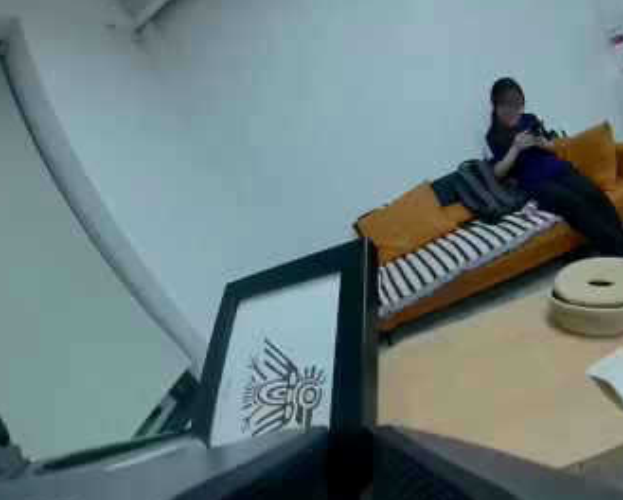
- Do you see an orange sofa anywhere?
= yes
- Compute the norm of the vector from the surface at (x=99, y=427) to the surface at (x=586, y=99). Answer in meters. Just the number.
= 3.09
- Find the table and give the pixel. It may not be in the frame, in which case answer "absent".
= (x=551, y=372)
